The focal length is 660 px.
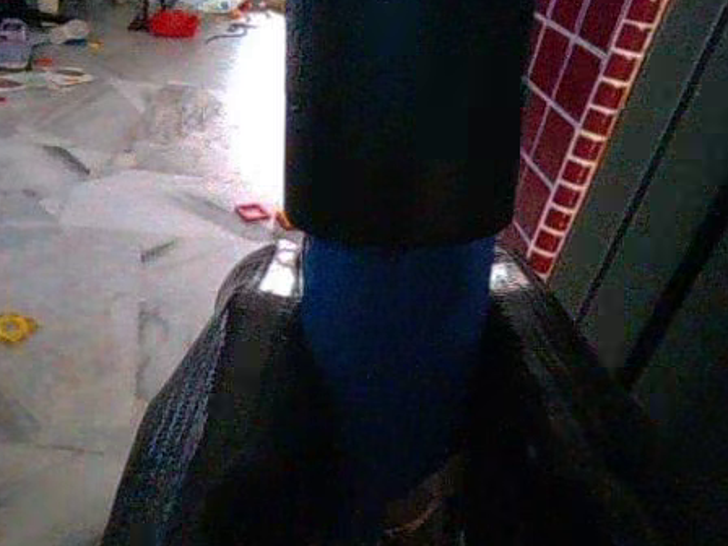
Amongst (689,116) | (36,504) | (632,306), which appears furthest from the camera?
(36,504)

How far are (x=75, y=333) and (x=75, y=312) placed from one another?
5.8cm

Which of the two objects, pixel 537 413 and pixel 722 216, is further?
pixel 722 216

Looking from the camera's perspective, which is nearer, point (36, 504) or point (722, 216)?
point (722, 216)

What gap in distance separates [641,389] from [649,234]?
0.459ft

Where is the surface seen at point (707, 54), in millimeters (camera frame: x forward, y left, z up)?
(409, -206, 132)

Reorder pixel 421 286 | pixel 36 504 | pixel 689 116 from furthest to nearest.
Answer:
pixel 36 504 → pixel 689 116 → pixel 421 286

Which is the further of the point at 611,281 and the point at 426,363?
the point at 611,281

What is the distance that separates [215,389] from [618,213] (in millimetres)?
467

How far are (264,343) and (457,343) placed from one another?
0.064 feet

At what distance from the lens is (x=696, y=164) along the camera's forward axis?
448 mm

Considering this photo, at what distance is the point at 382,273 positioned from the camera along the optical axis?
0.203ft

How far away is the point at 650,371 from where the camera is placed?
0.54m

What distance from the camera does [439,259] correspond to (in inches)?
2.43

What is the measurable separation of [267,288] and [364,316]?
0.01m

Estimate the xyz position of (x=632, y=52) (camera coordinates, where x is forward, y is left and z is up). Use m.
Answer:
(0.413, -0.164, 0.135)

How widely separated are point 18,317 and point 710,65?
44.27 inches

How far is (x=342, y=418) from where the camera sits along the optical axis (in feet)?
0.23

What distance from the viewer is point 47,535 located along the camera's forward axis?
85.7 cm

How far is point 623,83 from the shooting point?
1.389 feet

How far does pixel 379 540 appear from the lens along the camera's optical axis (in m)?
0.08

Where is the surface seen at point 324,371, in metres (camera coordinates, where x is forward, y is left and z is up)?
(0.068, 0.004, -0.010)

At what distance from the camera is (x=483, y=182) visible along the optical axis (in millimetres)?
61
